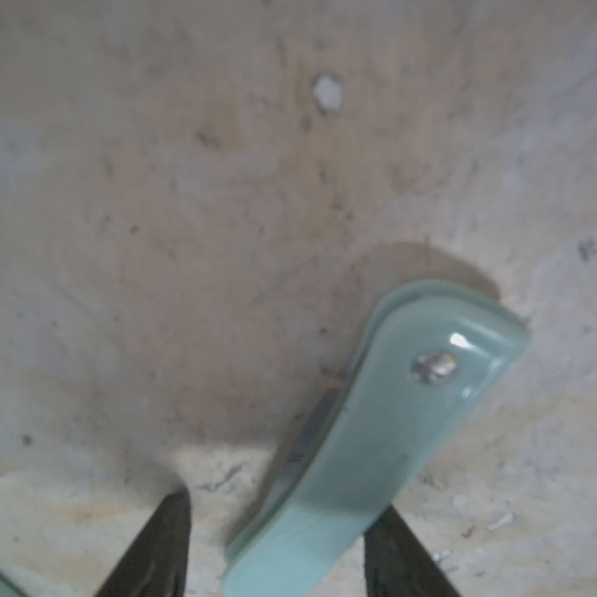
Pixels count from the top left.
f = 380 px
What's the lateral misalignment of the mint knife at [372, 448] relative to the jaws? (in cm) 2.0 centimetres right
